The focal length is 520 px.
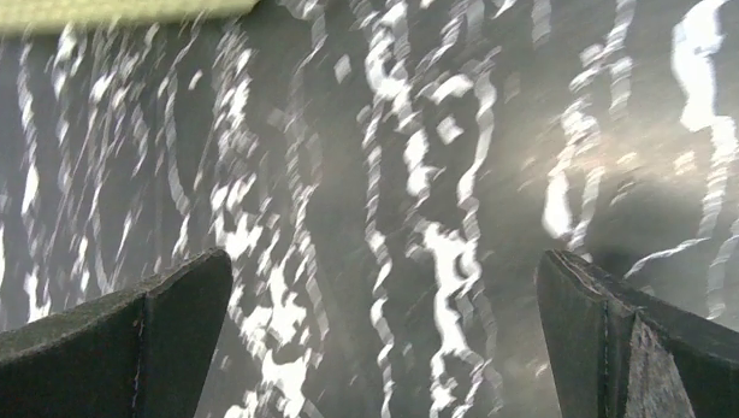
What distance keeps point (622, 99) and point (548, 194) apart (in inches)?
2.06

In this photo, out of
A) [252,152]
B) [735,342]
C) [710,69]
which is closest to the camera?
[735,342]

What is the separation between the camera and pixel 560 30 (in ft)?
0.751

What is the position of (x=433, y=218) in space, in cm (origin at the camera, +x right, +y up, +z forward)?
(3.2, -0.5, 25.8)

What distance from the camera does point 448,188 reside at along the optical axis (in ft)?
0.835

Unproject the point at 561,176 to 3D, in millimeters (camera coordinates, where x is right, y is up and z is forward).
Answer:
(87, 15, 230)

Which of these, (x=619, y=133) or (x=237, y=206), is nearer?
(x=619, y=133)

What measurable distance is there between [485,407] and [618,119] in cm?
14.7

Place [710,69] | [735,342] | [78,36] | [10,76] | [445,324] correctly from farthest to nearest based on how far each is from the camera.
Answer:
[10,76]
[78,36]
[445,324]
[710,69]
[735,342]

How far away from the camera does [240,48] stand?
309mm

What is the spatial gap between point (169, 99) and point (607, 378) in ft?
1.013

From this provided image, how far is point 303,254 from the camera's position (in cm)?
29.3

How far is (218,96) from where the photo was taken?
1.039 feet

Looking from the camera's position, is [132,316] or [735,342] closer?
[735,342]

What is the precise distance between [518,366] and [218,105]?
22.2 cm

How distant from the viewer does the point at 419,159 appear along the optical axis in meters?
0.261

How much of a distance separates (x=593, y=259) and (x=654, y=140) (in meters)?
0.057

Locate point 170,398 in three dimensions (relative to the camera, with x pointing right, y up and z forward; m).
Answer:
(-0.042, -0.040, 0.115)

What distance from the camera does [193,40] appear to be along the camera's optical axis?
324 mm

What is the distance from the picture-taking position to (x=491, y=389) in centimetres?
24.7

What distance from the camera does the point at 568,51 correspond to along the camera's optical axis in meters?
0.228

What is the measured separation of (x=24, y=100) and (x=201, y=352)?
35.6 cm

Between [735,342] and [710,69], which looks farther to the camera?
[710,69]
